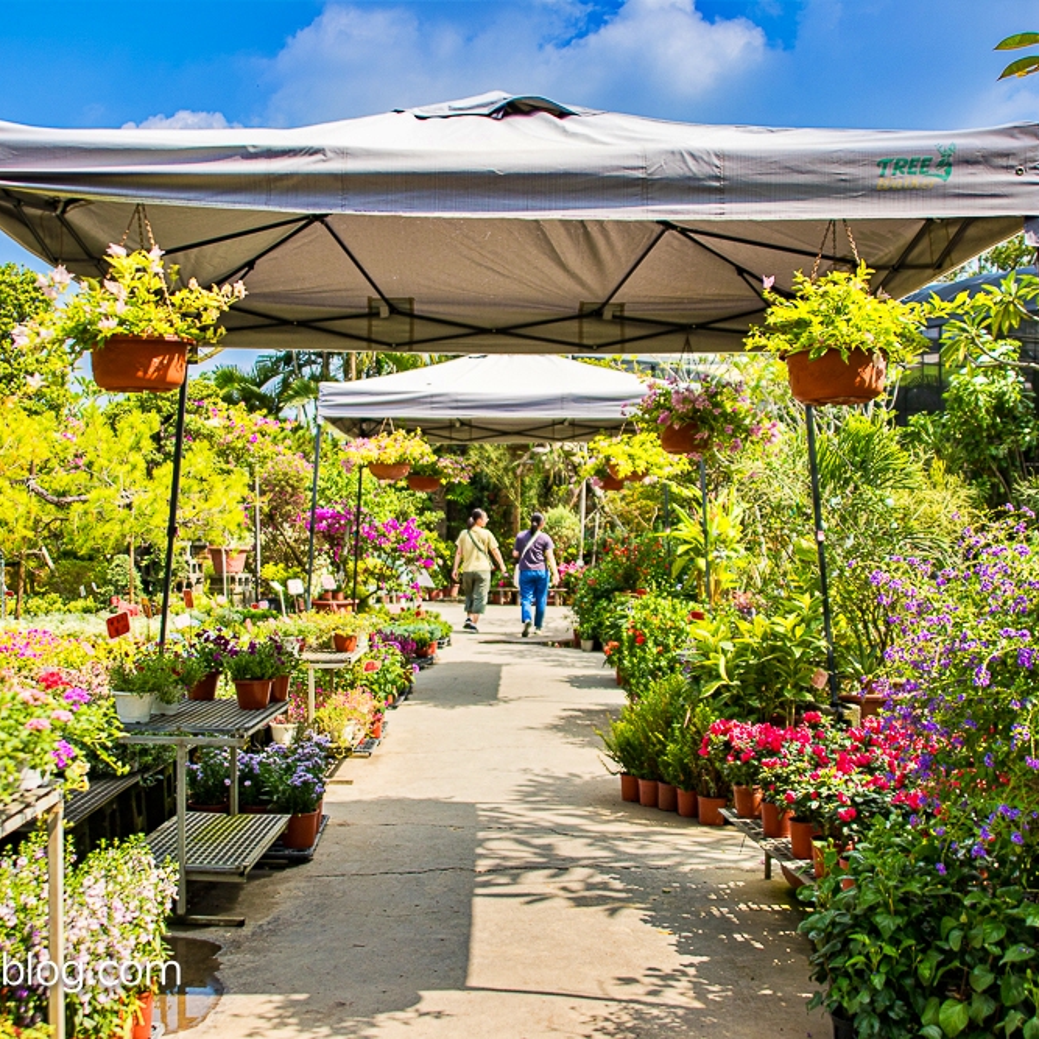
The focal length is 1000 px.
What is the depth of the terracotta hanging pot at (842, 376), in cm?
350.6
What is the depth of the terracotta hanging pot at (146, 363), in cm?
349.6
